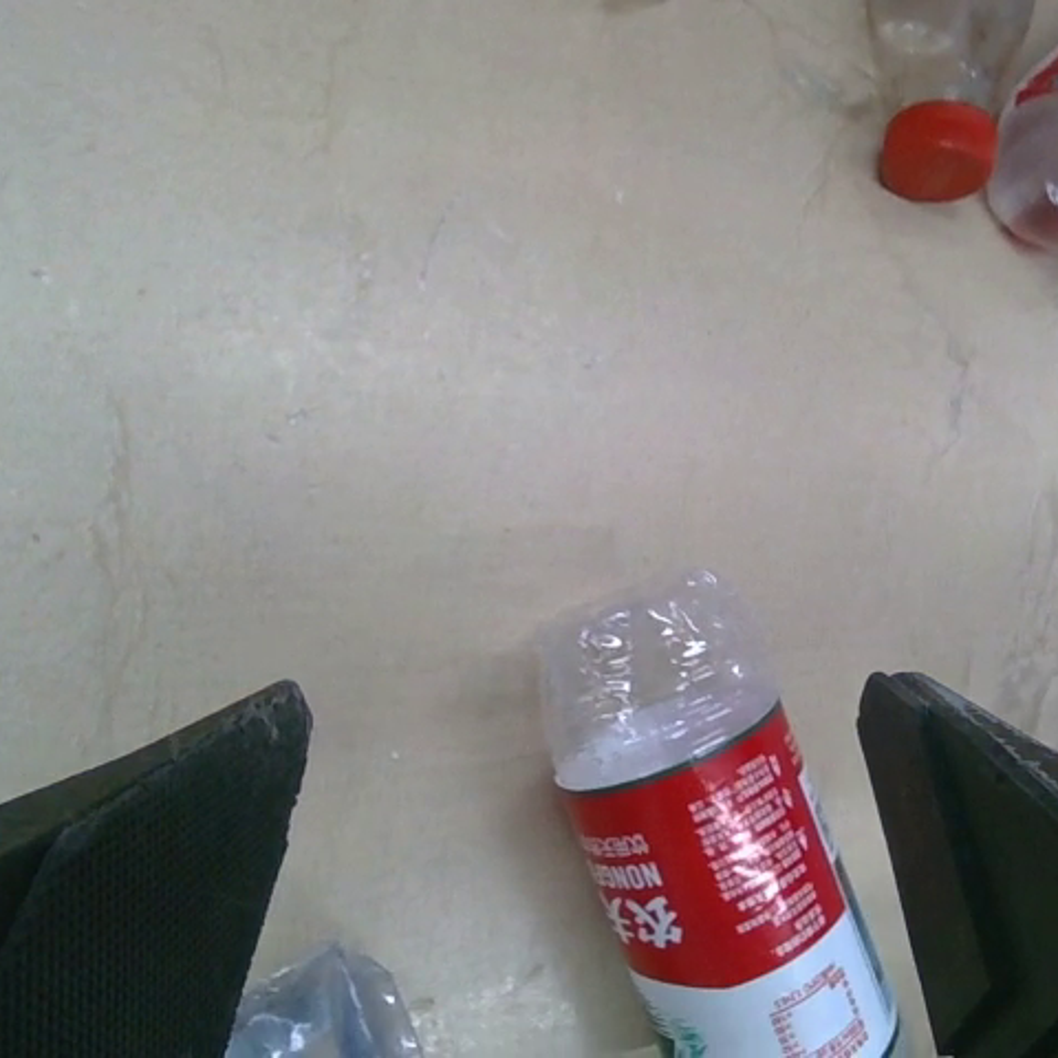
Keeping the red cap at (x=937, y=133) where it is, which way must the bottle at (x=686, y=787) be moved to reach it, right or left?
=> Right.
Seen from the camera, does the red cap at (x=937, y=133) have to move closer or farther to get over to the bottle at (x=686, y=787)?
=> Closer.
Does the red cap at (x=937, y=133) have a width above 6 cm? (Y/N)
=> N.
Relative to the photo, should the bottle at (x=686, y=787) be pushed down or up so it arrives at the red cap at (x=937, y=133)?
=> Up.
